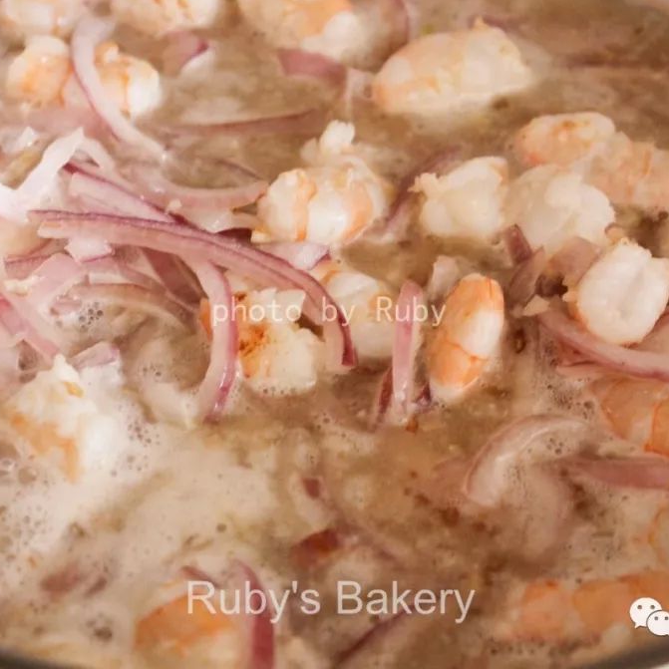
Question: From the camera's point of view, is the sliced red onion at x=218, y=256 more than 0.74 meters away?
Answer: nope

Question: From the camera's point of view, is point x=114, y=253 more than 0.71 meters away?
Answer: nope

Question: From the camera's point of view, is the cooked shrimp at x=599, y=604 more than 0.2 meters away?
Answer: yep

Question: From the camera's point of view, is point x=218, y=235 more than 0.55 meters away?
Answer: nope

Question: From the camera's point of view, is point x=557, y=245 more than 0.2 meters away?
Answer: yep

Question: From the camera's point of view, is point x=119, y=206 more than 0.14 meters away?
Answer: yep

